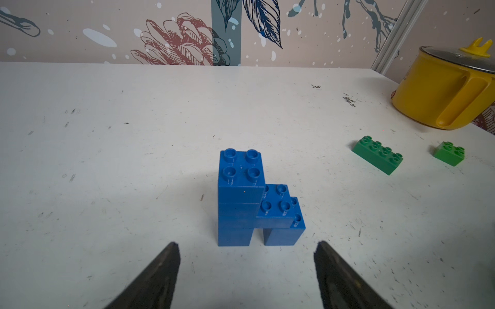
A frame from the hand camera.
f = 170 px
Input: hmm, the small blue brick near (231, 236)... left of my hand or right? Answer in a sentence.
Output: Aligning the TCP with the small blue brick near (231, 236) requires a shift to the left.
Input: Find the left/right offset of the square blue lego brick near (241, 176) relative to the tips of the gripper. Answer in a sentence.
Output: Relative to the jaws, the side-to-side position of the square blue lego brick near (241, 176) is 3 mm to the left.
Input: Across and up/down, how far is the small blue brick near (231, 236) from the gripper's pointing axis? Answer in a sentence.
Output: It's 14 mm to the left and 51 mm down in the gripper's frame.
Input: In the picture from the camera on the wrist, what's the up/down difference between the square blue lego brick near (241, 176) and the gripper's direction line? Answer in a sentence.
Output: For the arm to point straight at the square blue lego brick near (241, 176), its up/down shift in the gripper's own frame is 20 mm up.
